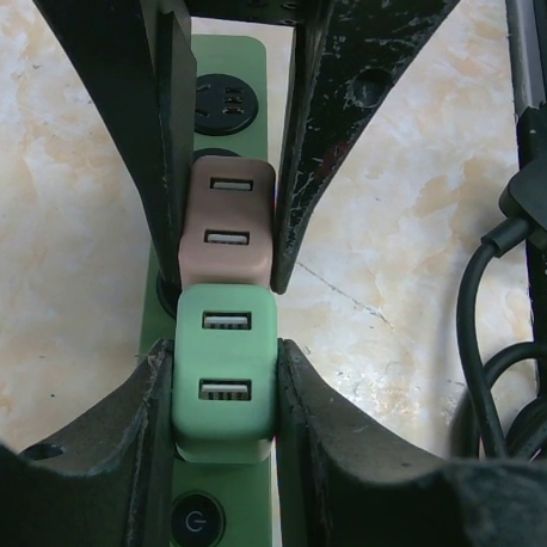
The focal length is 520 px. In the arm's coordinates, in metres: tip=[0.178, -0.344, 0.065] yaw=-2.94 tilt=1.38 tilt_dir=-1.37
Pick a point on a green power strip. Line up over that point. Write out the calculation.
Green power strip: at (227, 486)
Spot straight below the gripper: (227, 353)
Error right in the image ≈ -0.001 m
Error up in the image ≈ -0.033 m
Image right, in the arm's axes = (cos(yaw), sin(yaw)) = (cos(-2.94), sin(-2.94)) = (-0.980, -0.200)
Image up, in the arm's axes = (-sin(yaw), cos(yaw)) = (0.200, -0.980)
Move = error right × image right + error up × image up = -0.001 × (-0.980, -0.200) + (-0.033) × (0.200, -0.980) = (-0.006, 0.033) m
Goal = tip + move = (0.178, -0.344) + (-0.006, 0.033) = (0.172, -0.311) m
Length of the move = √((-0.006)² + 0.033²) = 0.034 m
Lined up to begin with (within 0.02 m)? 0.034 ≥ 0.02, so no
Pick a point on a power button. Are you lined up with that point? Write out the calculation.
Power button: at (198, 520)
Spot straight below the gripper: (227, 353)
Error right in the image ≈ -0.009 m
Error up in the image ≈ -0.042 m
Image right, in the arm's axes = (cos(yaw), sin(yaw)) = (cos(-2.94), sin(-2.94)) = (-0.980, -0.200)
Image up, in the arm's axes = (-sin(yaw), cos(yaw)) = (0.200, -0.980)
Move = error right × image right + error up × image up = -0.009 × (-0.980, -0.200) + (-0.042) × (0.200, -0.980) = (0.000, 0.043) m
Goal = tip + move = (0.178, -0.344) + (0.000, 0.043) = (0.178, -0.301) m
Length of the move = √(0.000² + 0.043²) = 0.043 m
Lined up (within 0.02 m)? 0.043 ≥ 0.02, so no
